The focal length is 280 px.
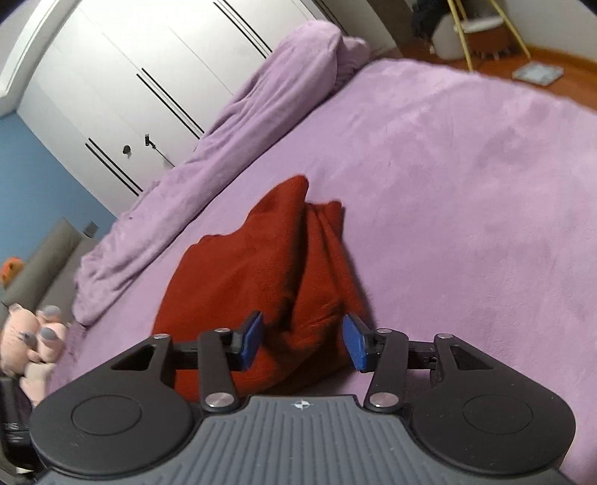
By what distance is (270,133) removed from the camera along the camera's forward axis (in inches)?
26.58

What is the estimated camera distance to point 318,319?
16.0cm

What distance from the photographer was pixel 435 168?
0.242m

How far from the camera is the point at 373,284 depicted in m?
0.209

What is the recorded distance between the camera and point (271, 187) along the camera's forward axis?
49.7 cm

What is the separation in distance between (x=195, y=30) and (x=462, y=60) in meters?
1.951

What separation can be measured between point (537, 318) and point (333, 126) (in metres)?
0.485

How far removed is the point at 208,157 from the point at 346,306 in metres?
0.818

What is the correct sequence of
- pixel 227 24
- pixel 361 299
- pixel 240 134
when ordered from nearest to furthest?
pixel 361 299
pixel 240 134
pixel 227 24

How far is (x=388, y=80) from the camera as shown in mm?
487

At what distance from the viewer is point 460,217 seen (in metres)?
0.190

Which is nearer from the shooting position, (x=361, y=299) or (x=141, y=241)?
(x=361, y=299)

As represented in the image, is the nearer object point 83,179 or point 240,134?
point 240,134

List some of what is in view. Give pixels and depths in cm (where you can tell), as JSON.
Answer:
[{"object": "pink plush toy", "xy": [26, 336]}, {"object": "rolled lilac duvet", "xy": [224, 149], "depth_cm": 70.9}, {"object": "garment", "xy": [261, 269]}]

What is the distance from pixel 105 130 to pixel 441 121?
2.445 meters

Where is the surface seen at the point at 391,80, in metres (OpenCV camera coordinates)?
(0.183, -0.367, 0.476)

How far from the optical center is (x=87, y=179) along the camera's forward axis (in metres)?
1.910

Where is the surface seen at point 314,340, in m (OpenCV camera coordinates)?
(0.006, 0.045, 0.150)
